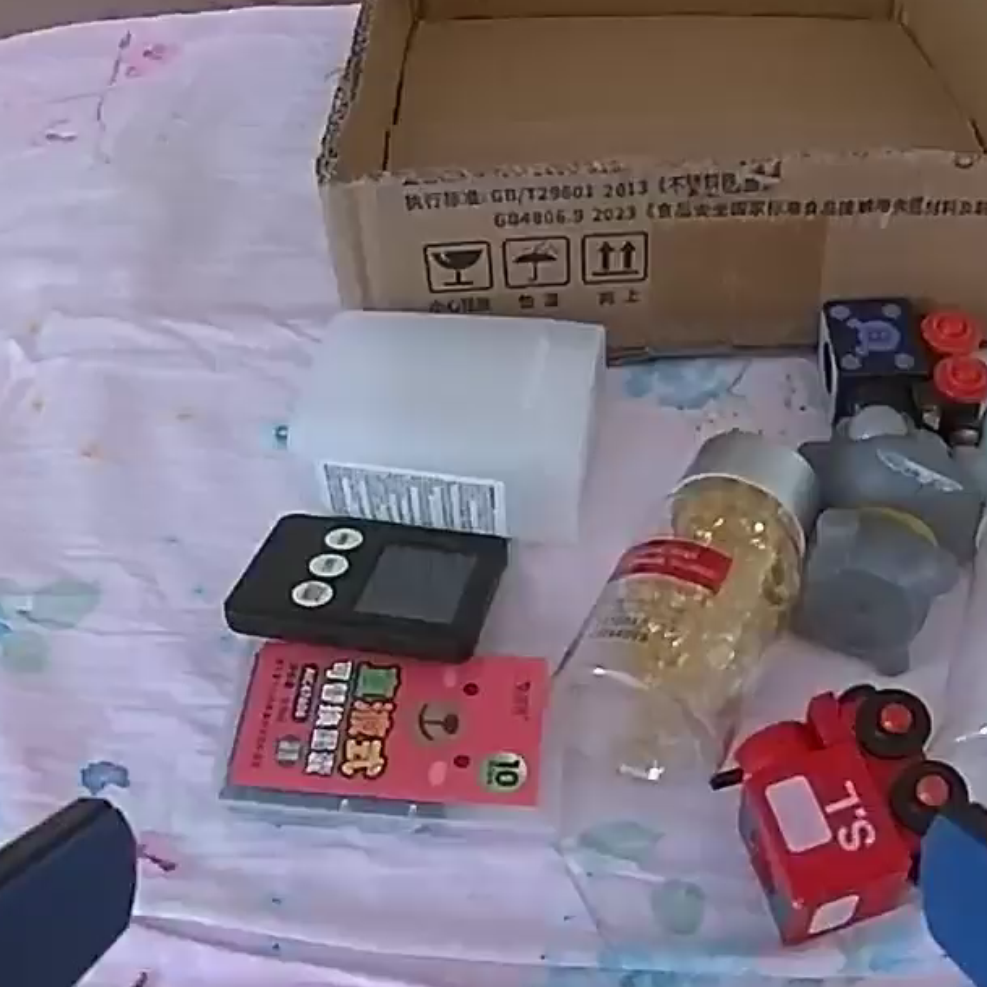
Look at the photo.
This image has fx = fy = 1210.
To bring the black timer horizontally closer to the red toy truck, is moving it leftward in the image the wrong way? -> Yes.
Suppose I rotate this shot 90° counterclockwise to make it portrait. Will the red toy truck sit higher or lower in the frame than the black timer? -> Higher.
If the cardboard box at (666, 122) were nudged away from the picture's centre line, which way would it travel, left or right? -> Right.
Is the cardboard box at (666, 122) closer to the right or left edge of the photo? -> Right.
